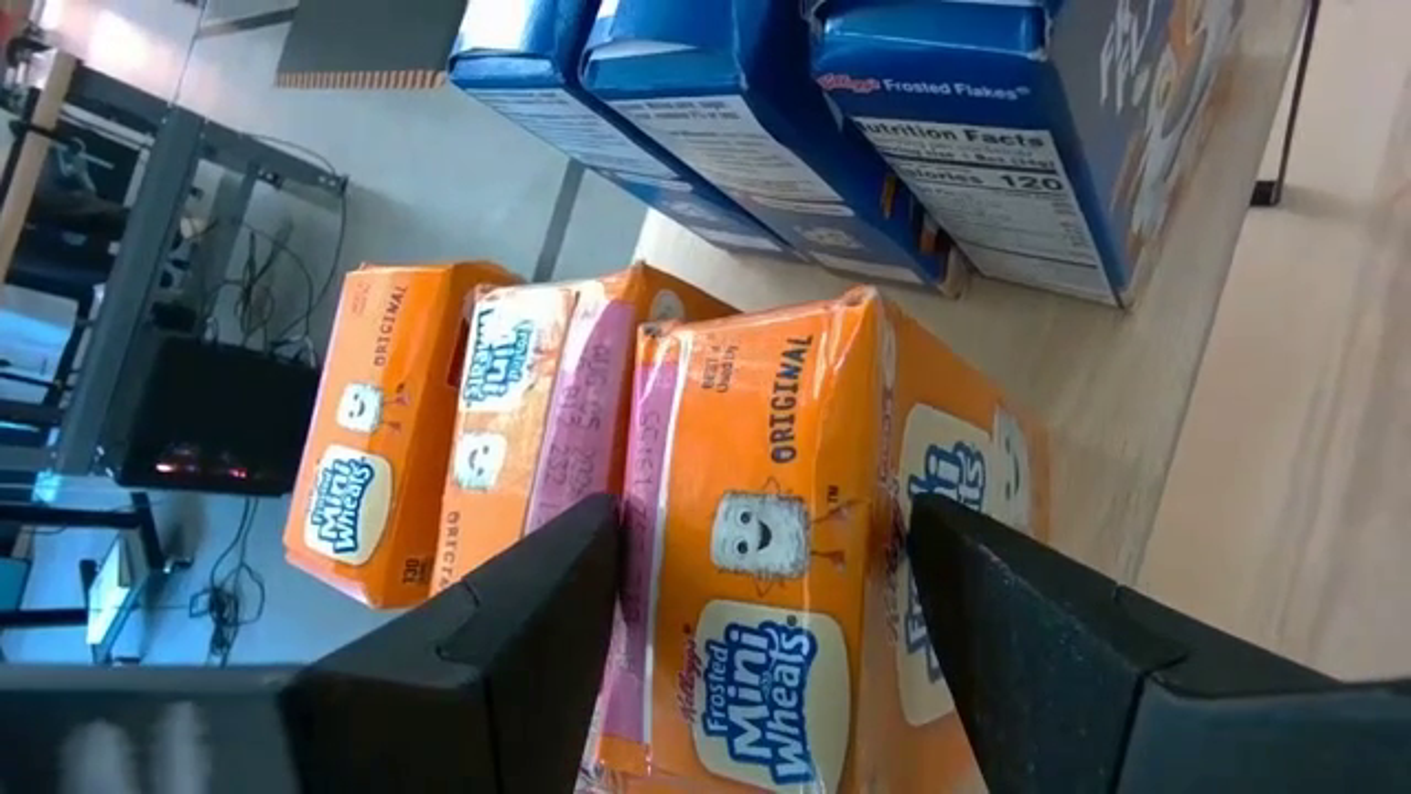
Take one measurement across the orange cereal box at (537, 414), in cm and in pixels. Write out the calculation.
Real span ≈ 6.4 cm
Endpoints: (434, 578), (630, 267)
Apparent span = √((630 - 434)² + (578 - 267)²) = 368 px
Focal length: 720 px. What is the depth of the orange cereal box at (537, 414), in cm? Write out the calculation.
Distance = focal length × real span / apparent span = 720 × 6.4 / 368 = 12.5 cm
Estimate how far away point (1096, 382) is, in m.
0.184
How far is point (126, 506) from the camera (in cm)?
299.1
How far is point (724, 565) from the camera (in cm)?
9.2
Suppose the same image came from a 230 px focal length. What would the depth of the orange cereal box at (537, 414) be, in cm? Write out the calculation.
Distance = focal length × real span / apparent span = 230 × 6.4 / 368 = 4.0 cm
